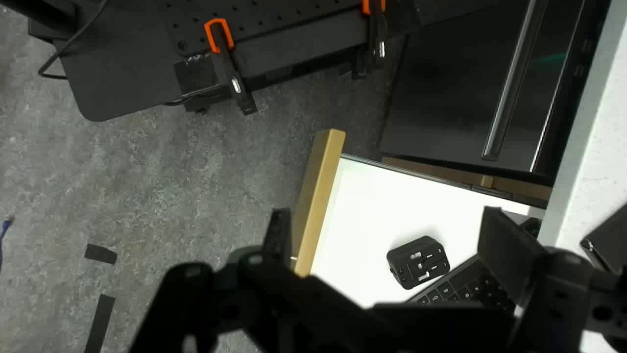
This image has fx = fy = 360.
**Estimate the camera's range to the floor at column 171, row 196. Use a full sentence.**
Measured from the camera, the floor at column 171, row 196 is 122.4 cm away.

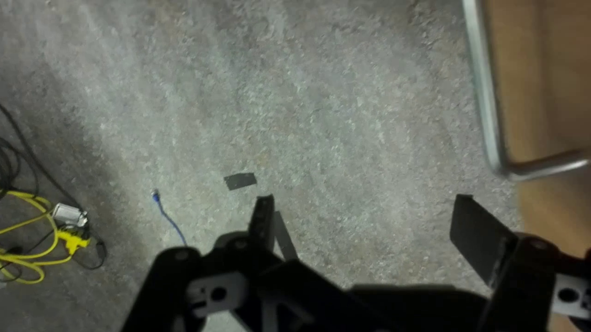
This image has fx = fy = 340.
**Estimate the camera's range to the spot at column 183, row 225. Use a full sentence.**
Measured from the camera, the spot at column 183, row 225 is 119.7 cm away.

